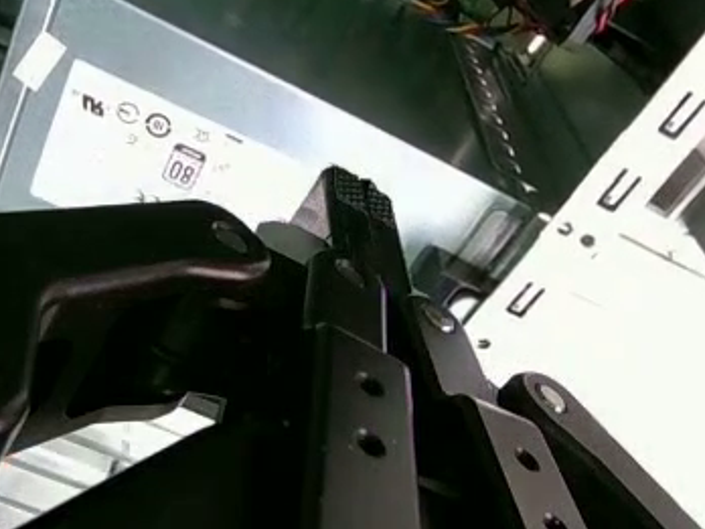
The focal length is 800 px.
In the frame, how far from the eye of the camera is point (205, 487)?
79mm

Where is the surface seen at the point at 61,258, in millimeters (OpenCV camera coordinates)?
(-34, -1, 91)

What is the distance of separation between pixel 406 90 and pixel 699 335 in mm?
280

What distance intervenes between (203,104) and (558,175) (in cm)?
10.5

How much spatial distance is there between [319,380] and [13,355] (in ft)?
0.11

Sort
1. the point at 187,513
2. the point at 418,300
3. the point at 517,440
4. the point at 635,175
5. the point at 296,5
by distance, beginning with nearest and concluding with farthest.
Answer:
the point at 187,513 < the point at 517,440 < the point at 418,300 < the point at 635,175 < the point at 296,5

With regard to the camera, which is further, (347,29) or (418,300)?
(347,29)

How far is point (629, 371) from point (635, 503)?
1.227 ft

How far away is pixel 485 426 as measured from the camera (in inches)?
3.83

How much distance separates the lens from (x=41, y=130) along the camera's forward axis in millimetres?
204

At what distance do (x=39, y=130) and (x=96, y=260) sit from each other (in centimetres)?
12.6

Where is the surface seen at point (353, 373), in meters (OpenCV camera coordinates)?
(0.000, 0.013, 0.093)

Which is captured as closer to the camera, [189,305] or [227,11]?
[189,305]

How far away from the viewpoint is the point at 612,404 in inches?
18.49

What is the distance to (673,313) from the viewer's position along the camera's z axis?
435mm

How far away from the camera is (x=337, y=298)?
0.374 ft

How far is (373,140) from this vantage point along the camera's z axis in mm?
207

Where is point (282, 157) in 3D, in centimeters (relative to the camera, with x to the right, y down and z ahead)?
(-1.8, -2.8, 21.0)

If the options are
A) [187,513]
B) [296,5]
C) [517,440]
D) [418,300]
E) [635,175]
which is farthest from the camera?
[296,5]

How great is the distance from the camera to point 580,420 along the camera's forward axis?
0.12 m

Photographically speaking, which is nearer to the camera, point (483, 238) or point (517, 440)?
point (517, 440)

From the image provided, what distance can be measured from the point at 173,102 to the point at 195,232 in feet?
0.33

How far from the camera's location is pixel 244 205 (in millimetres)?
217
